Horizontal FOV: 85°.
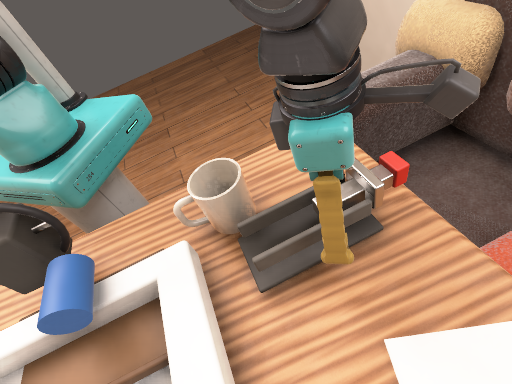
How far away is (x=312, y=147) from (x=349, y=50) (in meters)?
0.067

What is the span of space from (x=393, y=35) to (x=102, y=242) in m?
1.538

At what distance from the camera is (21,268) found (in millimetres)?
362

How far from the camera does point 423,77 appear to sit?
0.772 m

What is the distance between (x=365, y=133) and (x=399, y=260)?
54.5 cm

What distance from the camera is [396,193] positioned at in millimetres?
404

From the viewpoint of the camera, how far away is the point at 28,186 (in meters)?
0.514

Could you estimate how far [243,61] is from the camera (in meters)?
2.617

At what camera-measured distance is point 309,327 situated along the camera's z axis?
1.049 feet

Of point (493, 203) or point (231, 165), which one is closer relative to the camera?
point (231, 165)

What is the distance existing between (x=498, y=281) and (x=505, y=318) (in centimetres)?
3.9

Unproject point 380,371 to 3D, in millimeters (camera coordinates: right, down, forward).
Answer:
(124, 178, 277)

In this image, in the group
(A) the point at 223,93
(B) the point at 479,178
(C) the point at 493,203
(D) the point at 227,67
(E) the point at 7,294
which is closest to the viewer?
(E) the point at 7,294

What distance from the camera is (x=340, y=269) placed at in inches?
13.92

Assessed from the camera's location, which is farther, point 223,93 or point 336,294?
point 223,93

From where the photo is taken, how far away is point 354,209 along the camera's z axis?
33.2 cm

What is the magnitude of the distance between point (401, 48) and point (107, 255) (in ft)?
3.261

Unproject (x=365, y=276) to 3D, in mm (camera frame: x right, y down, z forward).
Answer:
(134, 103, 340)

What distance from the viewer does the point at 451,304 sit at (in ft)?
0.977

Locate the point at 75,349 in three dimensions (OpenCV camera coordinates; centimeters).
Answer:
(-23.3, 20.3, 35.9)

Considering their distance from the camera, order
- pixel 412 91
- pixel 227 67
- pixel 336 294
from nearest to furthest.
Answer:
pixel 412 91, pixel 336 294, pixel 227 67

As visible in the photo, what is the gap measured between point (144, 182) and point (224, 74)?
1.322 metres

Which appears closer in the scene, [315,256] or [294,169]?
[315,256]
